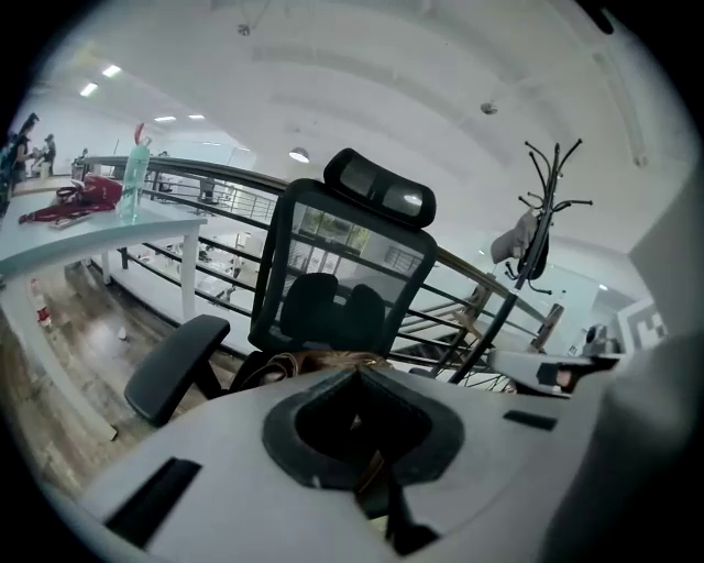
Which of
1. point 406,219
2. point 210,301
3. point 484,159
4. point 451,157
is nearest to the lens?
point 406,219

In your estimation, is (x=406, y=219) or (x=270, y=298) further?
(x=406, y=219)

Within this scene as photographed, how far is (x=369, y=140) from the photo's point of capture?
10.242 feet

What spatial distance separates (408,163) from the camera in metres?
3.339

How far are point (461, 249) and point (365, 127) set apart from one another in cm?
358.5

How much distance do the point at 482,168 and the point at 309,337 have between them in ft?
14.387

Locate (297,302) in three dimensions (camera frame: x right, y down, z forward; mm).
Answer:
(-162, 63, 463)

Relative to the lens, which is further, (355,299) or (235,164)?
(235,164)

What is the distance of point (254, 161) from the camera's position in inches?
144.01

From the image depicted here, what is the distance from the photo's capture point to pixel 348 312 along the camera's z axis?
0.499 metres

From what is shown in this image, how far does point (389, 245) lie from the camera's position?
502mm

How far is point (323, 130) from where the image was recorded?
3.079 m

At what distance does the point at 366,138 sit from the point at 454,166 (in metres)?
2.082

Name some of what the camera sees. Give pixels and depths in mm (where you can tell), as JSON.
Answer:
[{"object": "coat stand", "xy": [545, 209]}, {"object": "brown bag", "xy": [312, 364], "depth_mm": 364}, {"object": "railing", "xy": [219, 177], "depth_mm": 615}]

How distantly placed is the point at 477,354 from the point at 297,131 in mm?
5053

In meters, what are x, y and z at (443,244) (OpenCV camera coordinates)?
(2.216, -0.897, 3.726)

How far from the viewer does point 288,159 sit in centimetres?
370.9

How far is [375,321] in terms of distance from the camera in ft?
1.702
